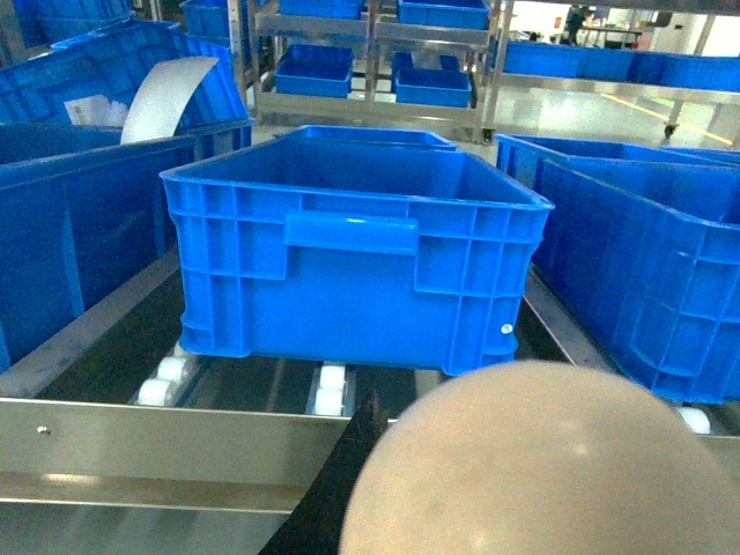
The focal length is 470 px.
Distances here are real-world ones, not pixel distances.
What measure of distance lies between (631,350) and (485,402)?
42.6 centimetres

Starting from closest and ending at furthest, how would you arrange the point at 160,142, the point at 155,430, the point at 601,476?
the point at 601,476
the point at 155,430
the point at 160,142

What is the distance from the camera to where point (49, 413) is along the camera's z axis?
0.34 m

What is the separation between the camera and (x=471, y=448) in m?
0.07

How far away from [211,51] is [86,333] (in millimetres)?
720

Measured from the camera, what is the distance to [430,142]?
38.89 inches

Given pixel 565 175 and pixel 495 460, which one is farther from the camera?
pixel 565 175

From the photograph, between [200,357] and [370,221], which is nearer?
[370,221]

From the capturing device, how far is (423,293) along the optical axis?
392 millimetres

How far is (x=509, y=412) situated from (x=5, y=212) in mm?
433

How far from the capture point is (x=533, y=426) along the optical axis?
0.245ft

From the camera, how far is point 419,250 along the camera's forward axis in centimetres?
37.5

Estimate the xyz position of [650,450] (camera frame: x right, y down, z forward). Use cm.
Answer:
(4.1, 2.5, 7.1)

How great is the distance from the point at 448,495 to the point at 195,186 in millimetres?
351

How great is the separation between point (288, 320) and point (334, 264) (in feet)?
0.23

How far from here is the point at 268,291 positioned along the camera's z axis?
39.8cm

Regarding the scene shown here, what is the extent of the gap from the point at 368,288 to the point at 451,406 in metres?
0.31

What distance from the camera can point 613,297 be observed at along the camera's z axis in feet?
1.59

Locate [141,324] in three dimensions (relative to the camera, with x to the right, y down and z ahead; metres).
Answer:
(-0.248, 0.037, 0.482)

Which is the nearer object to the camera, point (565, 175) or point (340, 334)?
point (340, 334)

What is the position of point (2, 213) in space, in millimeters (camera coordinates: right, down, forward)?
(-294, -59, 361)

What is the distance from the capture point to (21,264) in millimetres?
382

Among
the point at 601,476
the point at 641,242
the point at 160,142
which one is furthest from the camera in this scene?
the point at 160,142
